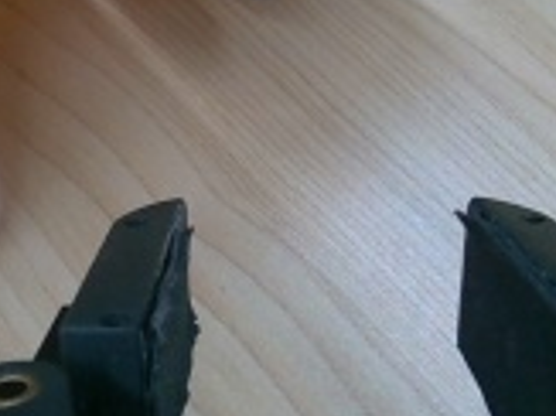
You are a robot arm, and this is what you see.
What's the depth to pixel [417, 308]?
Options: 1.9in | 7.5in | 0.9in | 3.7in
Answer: 7.5in
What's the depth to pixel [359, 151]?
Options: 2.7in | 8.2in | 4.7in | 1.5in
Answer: 8.2in
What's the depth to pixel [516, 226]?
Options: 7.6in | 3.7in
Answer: 3.7in
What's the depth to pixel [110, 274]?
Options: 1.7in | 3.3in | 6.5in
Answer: 3.3in
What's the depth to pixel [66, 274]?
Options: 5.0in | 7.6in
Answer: 7.6in
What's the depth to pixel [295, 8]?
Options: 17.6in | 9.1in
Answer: 9.1in
